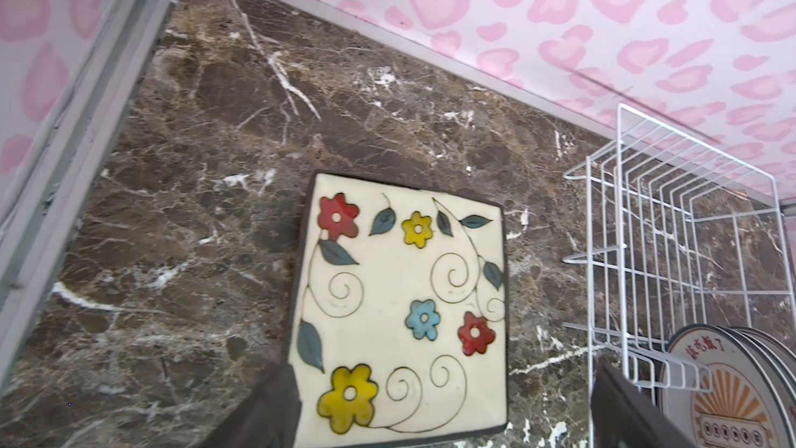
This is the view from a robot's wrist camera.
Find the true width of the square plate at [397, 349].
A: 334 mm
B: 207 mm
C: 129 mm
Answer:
B
